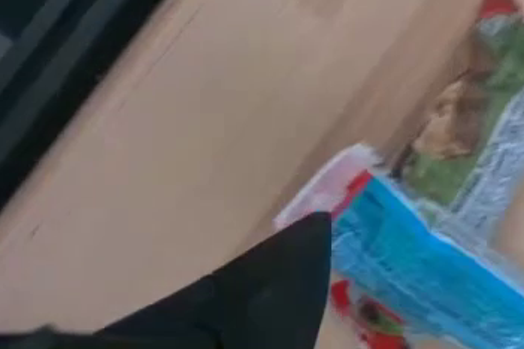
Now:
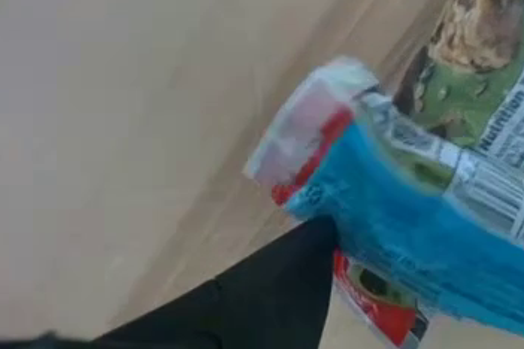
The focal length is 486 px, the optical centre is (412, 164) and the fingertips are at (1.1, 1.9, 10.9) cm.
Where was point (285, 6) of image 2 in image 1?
[315, 105]
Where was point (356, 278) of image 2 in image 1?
[356, 311]
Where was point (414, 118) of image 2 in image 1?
[406, 185]
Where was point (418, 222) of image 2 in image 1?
[414, 248]
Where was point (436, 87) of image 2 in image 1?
[418, 168]
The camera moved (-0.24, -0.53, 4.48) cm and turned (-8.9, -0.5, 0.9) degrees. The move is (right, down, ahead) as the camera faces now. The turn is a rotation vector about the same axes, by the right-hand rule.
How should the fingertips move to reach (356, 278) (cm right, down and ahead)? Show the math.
Match in image 1: (356, 311)
Lens distortion: small
Without the rotation = (356, 311) rotated by (8.9, 0.5, -0.9) degrees = (364, 232)
Parallax in y = 232 - 278 = -46 px
Pixels from centre = 232 - 164 = 68 px
Depth = (focal length × move down - pixels from centre × move ahead) / parallax = (486 × (-0.53) - 68 × 4.48) / (-46) = (-257.58 - 304.64) / (-46) = -562.22 / (-46) = 12.2 cm
Right of the camera = (x - centre x) × depth / focal length = (356 - 412) × 12.2 / 486 = -1.4 cm
Down from the camera = (y - centre y) × depth / focal length = (278 - 164) × 12.2 / 486 = 2.9 cm
From the fingertips = (right, down, depth) - fingertips = (-1.4, 2.9, 12.2) - (1.1, 1.9, 10.9) = (-2.5, 1.0, 1.3) cm
Between the fingers? maybe
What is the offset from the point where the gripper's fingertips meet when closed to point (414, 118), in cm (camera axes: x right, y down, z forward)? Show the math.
Match in image 1: (406, 185)
Lens distortion: small
Without the rotation = (406, 185) rotated by (8.9, 0.5, -0.9) degrees = (410, 109)
Parallax in y = 109 - 118 = -9 px, too small to triangulate
Depth by eye ≈ 11.3 cm
Right of the camera = (x - centre x) × depth / focal length = (414 - 412) × 11.3 / 486 = 0.0 cm
Down from the camera = (y - centre y) × depth / focal length = (118 - 164) × 11.3 / 486 = -1.1 cm
From the fingertips = (right, down, depth) - fingertips = (0.0, -1.1, 11.3) - (1.1, 1.9, 10.9) = (-1.1, -3.0, 0.4) cm
Between the fingers? no
